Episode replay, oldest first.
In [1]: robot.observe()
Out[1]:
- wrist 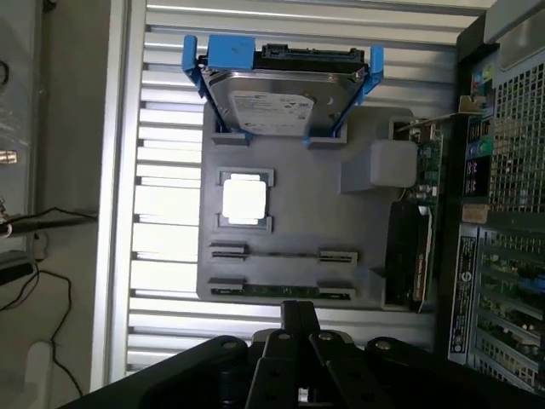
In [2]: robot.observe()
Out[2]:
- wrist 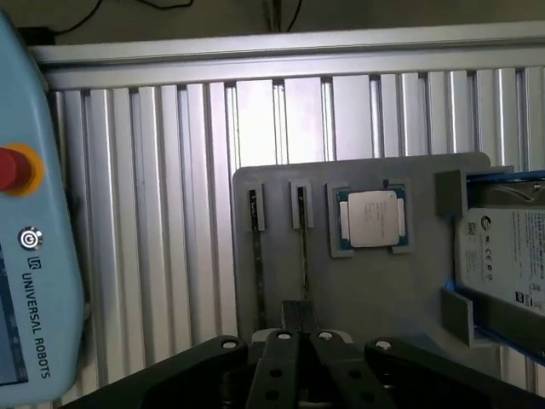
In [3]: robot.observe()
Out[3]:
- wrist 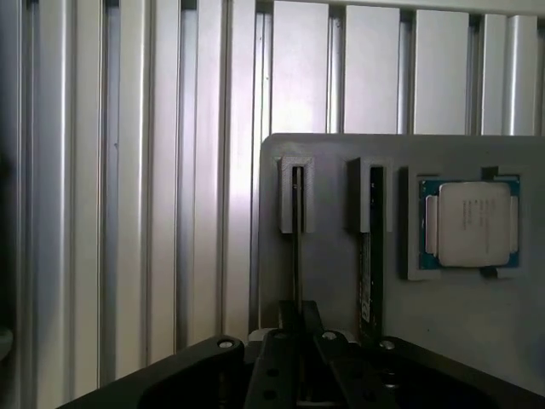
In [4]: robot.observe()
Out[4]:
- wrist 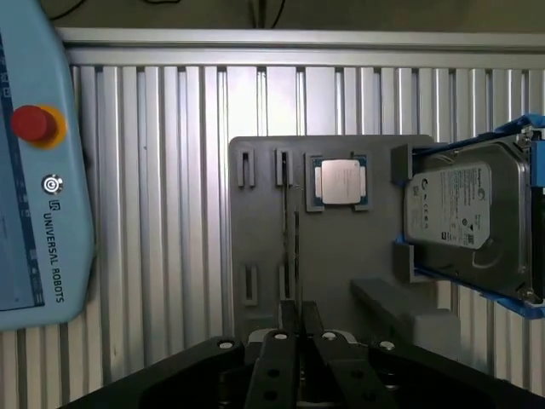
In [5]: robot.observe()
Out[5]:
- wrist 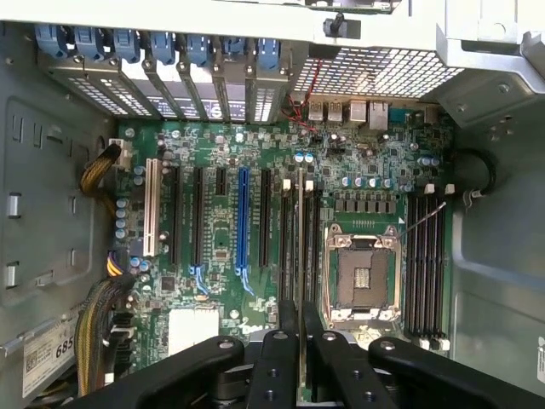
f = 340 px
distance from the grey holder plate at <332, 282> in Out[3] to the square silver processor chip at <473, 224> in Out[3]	7.6cm
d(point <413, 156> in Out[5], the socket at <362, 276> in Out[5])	12.8cm
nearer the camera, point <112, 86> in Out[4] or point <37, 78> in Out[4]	point <37, 78> in Out[4]
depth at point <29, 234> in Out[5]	19.8cm
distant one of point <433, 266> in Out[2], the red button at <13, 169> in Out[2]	point <433, 266> in Out[2]
